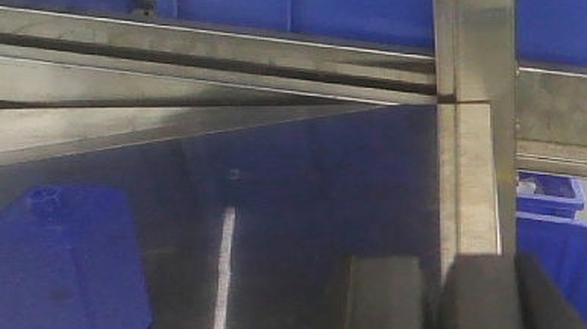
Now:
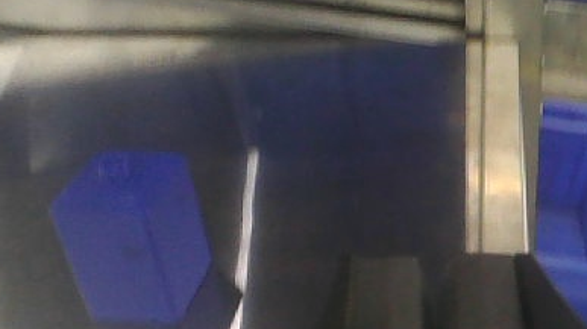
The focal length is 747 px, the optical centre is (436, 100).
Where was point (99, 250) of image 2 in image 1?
[24, 296]
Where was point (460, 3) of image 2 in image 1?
[431, 70]
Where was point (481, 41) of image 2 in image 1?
[453, 103]
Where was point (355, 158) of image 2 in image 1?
[320, 213]
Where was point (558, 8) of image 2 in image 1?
[531, 69]
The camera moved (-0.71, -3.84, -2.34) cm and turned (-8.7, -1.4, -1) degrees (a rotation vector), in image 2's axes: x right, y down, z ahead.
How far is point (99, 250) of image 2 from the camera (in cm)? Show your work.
In image 1: (24, 296)
Lens distortion: small
With the camera's turn undone = (24, 296) rotated by (8.7, 1.4, 1) degrees = (56, 170)
Parallax in y = 170 - 250 = -80 px
Pixels from centre = 170 - 100 = 70 px
Depth = (focal length * move down - pixels from centre * move ahead) / parallax = (747 * (-3.84) - 70 * (-2.34)) / (-80) = (-2868.48 - (-163.8)) / (-80) = -2704.68 / (-80) = 33.8 cm
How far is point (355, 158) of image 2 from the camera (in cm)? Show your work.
In image 1: (320, 213)
Lens distortion: small
With the camera's turn undone = (320, 213) rotated by (8.7, 1.4, 1) degrees = (339, 97)
Parallax in y = 97 - 158 = -61 px
Pixels from centre = 97 - 100 = -3 px
Depth = (focal length * move down - pixels from centre * move ahead) / parallax = (747 * (-3.84) - (-3) * (-2.34)) / (-61) = (-2868.48 - 7.02) / (-61) = -2875.5 / (-61) = 47.1 cm
